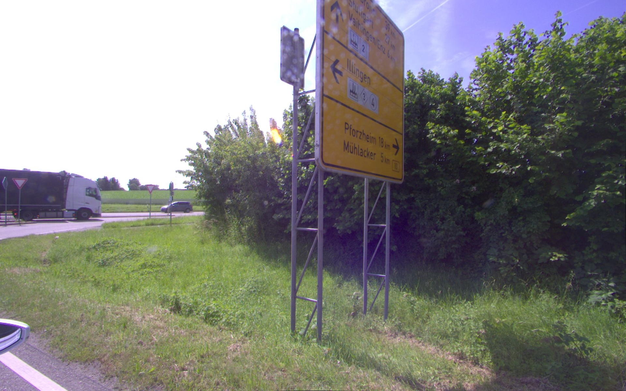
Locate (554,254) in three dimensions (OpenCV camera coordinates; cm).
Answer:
(419, 90, 557)

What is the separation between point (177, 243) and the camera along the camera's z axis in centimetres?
1184

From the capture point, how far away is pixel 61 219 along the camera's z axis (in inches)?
1093

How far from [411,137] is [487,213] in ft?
7.73

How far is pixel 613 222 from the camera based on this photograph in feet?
16.8

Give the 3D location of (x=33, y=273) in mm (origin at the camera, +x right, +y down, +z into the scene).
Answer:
(-6062, 1500, 6926)

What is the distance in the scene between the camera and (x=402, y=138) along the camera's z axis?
5.67m

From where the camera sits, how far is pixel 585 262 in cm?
574

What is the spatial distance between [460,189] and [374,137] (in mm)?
3842

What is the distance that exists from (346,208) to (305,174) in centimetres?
142

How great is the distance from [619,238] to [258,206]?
8.93 meters

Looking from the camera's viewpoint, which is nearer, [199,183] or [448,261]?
[448,261]

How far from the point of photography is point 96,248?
430 inches

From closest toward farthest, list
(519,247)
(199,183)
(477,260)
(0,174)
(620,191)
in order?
(620,191), (519,247), (477,260), (199,183), (0,174)

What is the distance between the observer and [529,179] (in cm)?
652

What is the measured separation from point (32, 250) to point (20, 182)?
16.4 metres

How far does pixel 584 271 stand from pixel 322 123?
17.7ft

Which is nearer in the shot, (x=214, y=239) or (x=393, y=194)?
(x=393, y=194)

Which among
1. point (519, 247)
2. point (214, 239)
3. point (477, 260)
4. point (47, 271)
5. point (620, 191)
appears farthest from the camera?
point (214, 239)

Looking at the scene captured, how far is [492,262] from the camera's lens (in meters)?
6.66

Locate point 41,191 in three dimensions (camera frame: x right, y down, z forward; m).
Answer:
(-20.39, -0.71, 23.98)

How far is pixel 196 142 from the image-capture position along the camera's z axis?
14.7 meters
